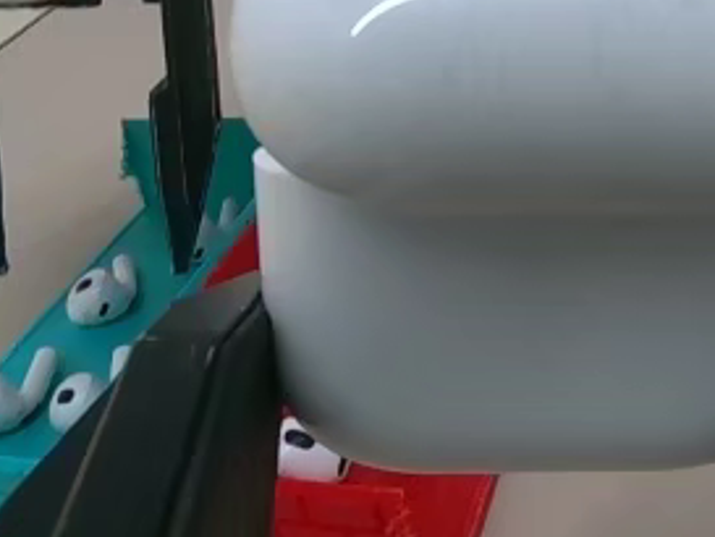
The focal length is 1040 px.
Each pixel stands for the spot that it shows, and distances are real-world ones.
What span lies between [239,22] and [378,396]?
0.034m

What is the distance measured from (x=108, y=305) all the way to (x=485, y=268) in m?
0.211

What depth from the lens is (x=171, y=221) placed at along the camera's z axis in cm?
27.3

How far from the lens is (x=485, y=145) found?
6.8cm

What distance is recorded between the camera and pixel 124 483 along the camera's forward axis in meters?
0.067

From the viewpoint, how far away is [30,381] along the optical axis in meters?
0.258

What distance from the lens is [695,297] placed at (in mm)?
82

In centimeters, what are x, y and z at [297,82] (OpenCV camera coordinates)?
(-0.4, -1.2, 6.9)

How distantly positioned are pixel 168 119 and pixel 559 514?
5.07 inches

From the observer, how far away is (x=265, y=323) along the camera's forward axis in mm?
90

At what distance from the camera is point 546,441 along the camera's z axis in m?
0.089

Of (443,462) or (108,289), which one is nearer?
(443,462)

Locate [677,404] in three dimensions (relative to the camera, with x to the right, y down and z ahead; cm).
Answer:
(2.7, 1.2, 8.6)

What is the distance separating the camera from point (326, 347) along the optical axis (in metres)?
0.087

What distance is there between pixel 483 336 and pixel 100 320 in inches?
8.28

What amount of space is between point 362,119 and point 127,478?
0.028m

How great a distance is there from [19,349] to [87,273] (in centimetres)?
2.6

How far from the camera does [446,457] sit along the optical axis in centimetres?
9.1

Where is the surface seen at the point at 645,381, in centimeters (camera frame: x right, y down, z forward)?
(2.4, 0.9, 8.5)
